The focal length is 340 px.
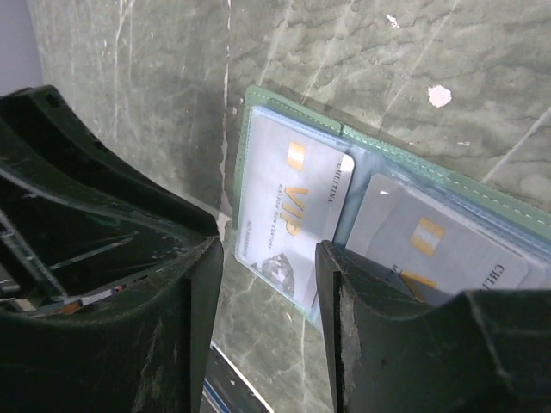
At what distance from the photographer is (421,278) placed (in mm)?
113

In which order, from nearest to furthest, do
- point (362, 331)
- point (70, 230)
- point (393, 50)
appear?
1. point (362, 331)
2. point (393, 50)
3. point (70, 230)

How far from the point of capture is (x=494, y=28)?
9.2 centimetres

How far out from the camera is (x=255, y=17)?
0.520 ft

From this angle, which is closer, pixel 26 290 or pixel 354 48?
pixel 354 48

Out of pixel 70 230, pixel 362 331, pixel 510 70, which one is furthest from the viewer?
pixel 70 230

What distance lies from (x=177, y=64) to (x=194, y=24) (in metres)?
0.033

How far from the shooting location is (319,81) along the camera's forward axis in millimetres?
140

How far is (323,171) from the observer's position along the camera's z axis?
13.8 cm

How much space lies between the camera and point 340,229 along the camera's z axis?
14.0 cm

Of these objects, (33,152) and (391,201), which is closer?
(391,201)

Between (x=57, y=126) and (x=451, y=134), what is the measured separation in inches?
7.21

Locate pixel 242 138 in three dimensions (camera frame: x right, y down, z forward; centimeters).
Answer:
(-2.2, -3.7, 18.8)

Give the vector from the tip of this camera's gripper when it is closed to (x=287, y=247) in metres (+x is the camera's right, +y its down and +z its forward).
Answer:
(0.006, 0.005, 0.018)

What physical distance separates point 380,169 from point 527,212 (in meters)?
0.045

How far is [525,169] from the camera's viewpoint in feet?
0.311

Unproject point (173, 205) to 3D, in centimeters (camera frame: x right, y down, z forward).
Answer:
(-6.2, 0.1, 19.2)

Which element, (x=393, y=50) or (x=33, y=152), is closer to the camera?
(x=393, y=50)

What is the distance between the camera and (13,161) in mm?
145

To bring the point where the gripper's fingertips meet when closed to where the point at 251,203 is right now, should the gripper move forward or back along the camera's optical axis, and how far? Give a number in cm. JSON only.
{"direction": "forward", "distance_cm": 2.7}

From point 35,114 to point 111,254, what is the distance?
8.1 centimetres

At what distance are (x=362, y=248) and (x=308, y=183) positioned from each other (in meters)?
0.035

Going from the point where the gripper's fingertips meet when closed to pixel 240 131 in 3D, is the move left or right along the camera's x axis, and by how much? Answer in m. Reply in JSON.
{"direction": "left", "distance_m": 0.020}

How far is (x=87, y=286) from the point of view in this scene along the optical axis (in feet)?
0.607

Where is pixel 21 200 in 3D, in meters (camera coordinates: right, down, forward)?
(-0.123, -0.002, 0.158)

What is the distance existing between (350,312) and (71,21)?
43.1 centimetres

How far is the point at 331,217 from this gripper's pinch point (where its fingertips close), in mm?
28
